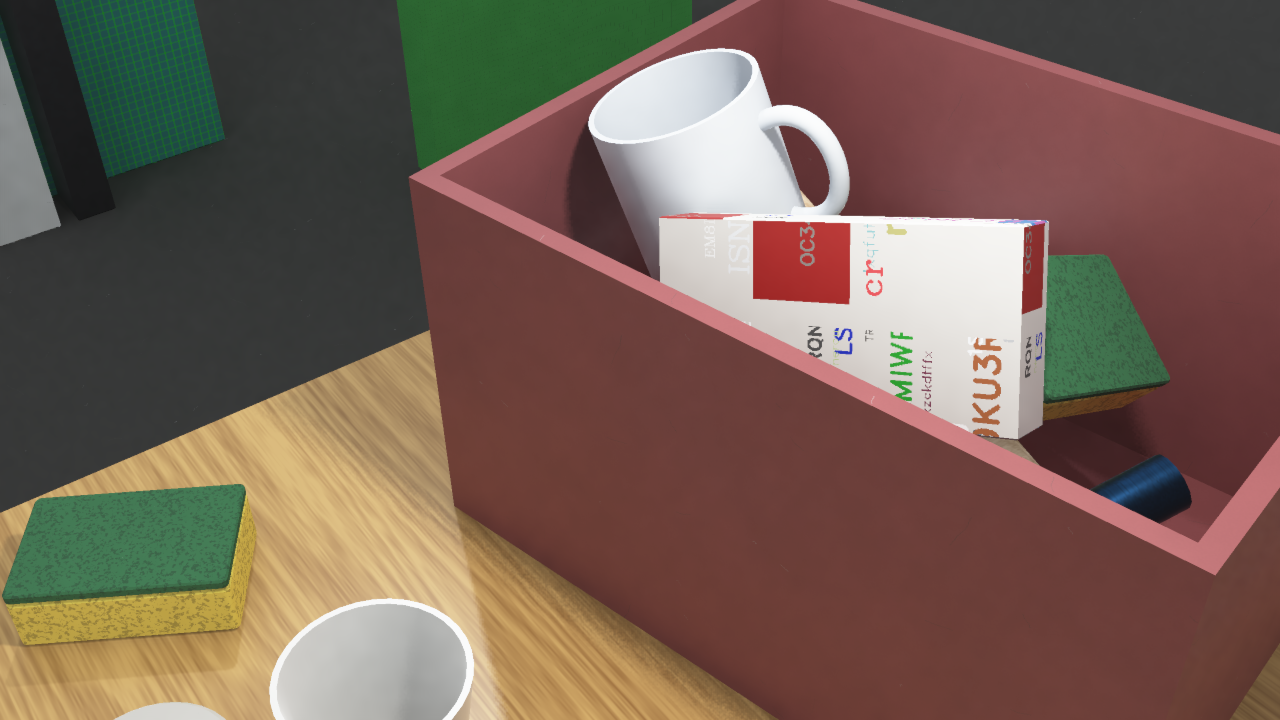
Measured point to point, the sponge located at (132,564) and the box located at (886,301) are forty-one centimetres apart.
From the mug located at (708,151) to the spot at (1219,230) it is twenty-seven centimetres.
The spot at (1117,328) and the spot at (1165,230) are nine centimetres apart.
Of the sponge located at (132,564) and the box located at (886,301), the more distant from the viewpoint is the sponge.
